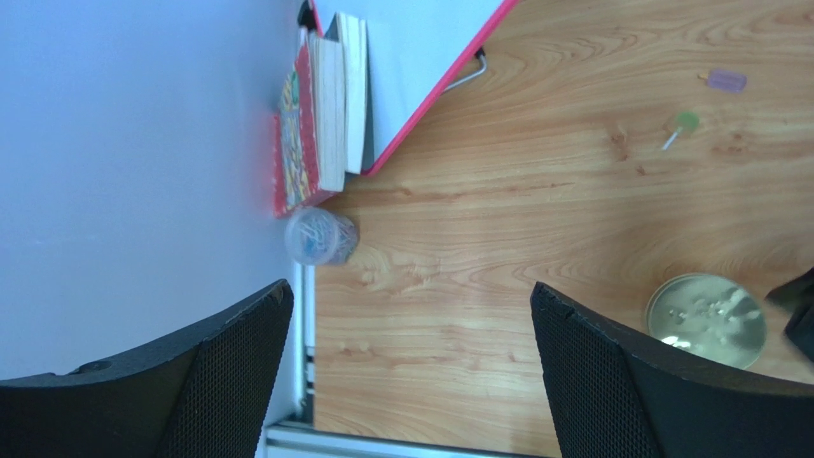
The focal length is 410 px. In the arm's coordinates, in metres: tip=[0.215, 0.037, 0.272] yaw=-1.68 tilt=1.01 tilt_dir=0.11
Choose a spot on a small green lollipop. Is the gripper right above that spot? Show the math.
Small green lollipop: pixel (688, 119)
Where the gripper would land: (505, 278)
Offset right in the image ≈ 0.162 m
Offset up in the image ≈ 0.139 m
Image right, in the arm's axes = (cos(yaw), sin(yaw)) = (cos(-1.68), sin(-1.68)) = (-0.109, -0.994)
Image up, in the arm's axes = (-sin(yaw), cos(yaw)) = (0.994, -0.109)
Move = offset right × image right + offset up × image up = 0.162 × (-0.109, -0.994) + 0.139 × (0.994, -0.109) = (0.121, -0.176) m
Goal = tip + move = (0.215, 0.037) + (0.121, -0.176) = (0.336, -0.139) m
Length of the move = √(0.121² + (-0.176)²) = 0.214 m
Lined up (within 0.02 m)? 0.214 ≥ 0.02, so no
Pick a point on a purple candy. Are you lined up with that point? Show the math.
Purple candy: pixel (725, 80)
Where the gripper would land: (505, 278)
Offset right in the image ≈ 0.189 m
Offset up in the image ≈ 0.169 m
Image right, in the arm's axes = (cos(yaw), sin(yaw)) = (cos(-1.68), sin(-1.68)) = (-0.109, -0.994)
Image up, in the arm's axes = (-sin(yaw), cos(yaw)) = (0.994, -0.109)
Move = offset right × image right + offset up × image up = 0.189 × (-0.109, -0.994) + 0.169 × (0.994, -0.109) = (0.147, -0.206) m
Goal = tip + move = (0.215, 0.037) + (0.147, -0.206) = (0.362, -0.169) m
Length of the move = √(0.147² + (-0.206)²) = 0.253 m
Lined up (within 0.02 m)? 0.253 ≥ 0.02, so no
